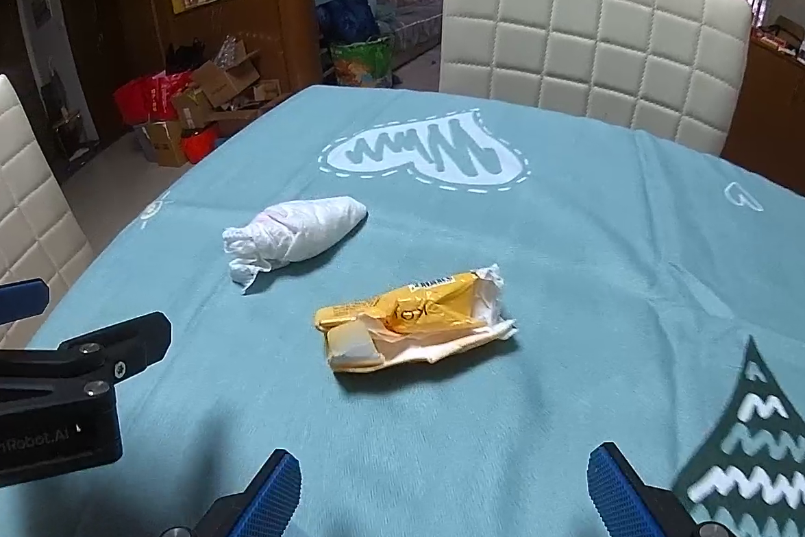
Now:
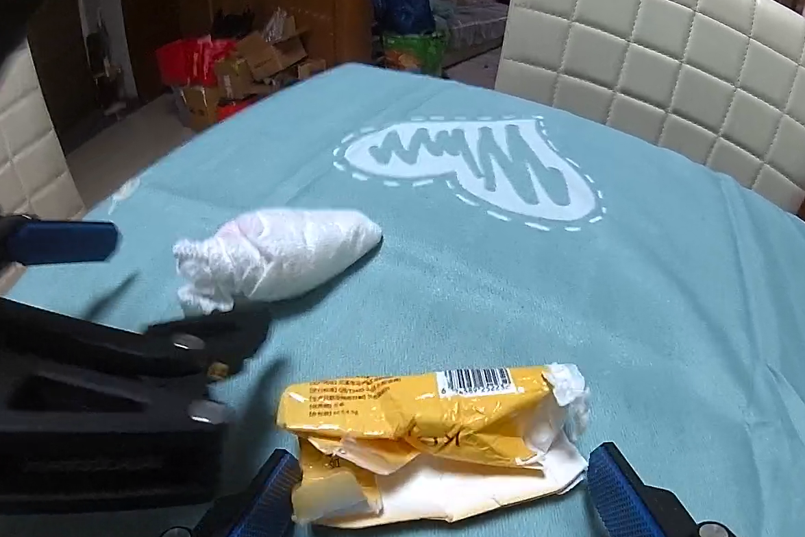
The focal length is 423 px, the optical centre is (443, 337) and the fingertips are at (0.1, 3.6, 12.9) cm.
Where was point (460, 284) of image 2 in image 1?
[425, 235]
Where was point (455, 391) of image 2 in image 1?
[420, 287]
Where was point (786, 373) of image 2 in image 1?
[688, 266]
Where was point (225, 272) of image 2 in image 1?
[265, 244]
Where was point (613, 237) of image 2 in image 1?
[537, 190]
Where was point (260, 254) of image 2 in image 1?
[288, 229]
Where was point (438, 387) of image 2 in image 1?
[410, 287]
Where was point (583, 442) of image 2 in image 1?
[516, 316]
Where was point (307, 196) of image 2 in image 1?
[306, 193]
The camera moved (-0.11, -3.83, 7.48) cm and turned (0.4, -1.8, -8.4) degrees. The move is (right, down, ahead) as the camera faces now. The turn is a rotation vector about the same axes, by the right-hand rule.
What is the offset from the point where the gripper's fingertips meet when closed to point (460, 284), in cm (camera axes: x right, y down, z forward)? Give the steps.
Match in image 1: (425, 235)
Lens distortion: too large to triangulate
Estimated depth ≈ 17.6 cm
Right of the camera = (x − centre x) × depth / focal length = (460 − 443) × 17.6 / 423 = 0.7 cm
Down from the camera = (y − centre y) × depth / focal length = (284 − 337) × 17.6 / 423 = -2.2 cm
Offset = (right, down, depth) − fingertips = (0.7, -2.2, 17.6) − (0.1, 3.6, 12.9) = (0.6, -5.8, 4.7) cm
Would closing now pinch that exact spot? no
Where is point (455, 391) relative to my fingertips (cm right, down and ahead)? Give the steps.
Match in image 1: (420, 287)
Lens distortion: small
Without the rotation = (420, 287) rotated by (-0.4, 1.8, 8.4) degrees = (441, 288)
Shift in y = 288 − 391 = -103 px
Pixels from centre = 288 − 337 = -49 px
Depth = (focal length × move down − pixels from centre × move ahead) / shift = (423 × (-3.83) − (-49) × 7.48) / (-103) = (-1620.09 − (-366.52)) / (-103) = -1253.57 / (-103) = 12.2 cm
Right of the camera = (x − centre x) × depth / focal length = (455 − 443) × 12.2 / 423 = 0.3 cm
Down from the camera = (y − centre y) × depth / focal length = (391 − 337) × 12.2 / 423 = 1.6 cm
Offset = (right, down, depth) − fingertips = (0.3, 1.6, 12.2) − (0.1, 3.6, 12.9) = (0.2, -2.0, -0.7) cm
Would closing now pinch that exact spot? no
